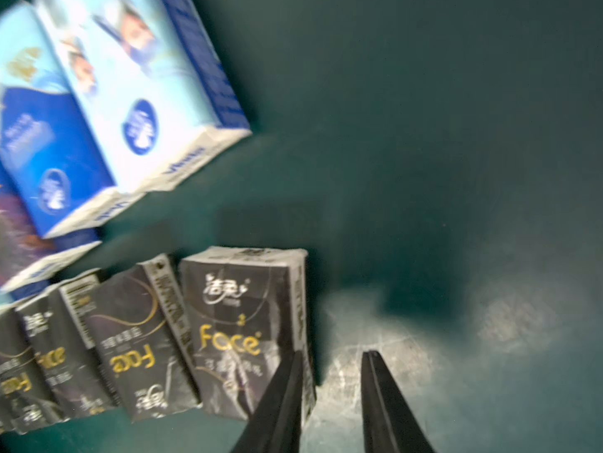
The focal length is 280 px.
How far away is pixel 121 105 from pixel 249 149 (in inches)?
1.82

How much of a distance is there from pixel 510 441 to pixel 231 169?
147mm

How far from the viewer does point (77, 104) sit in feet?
0.381

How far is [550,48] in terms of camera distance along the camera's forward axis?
3.06 inches

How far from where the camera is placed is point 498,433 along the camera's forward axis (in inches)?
4.07

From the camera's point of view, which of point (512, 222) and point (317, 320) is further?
point (317, 320)

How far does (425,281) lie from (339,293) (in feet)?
0.112

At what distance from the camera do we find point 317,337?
12.3 cm

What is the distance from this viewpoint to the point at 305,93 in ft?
0.348

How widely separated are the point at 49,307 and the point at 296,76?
161 millimetres

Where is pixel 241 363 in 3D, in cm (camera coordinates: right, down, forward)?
(-2.2, 4.8, 10.9)

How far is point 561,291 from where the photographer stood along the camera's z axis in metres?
0.088

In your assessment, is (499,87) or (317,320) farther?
(317,320)

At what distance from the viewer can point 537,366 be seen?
95mm

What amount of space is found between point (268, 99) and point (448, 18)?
68mm

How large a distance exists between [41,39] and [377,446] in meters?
0.173

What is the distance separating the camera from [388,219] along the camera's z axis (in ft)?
0.340

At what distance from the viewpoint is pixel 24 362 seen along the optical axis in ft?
0.533

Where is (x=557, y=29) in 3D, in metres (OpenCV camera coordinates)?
(0.077, -0.055, 0.077)

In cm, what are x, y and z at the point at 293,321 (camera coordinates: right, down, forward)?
(-0.2, 3.2, 10.5)
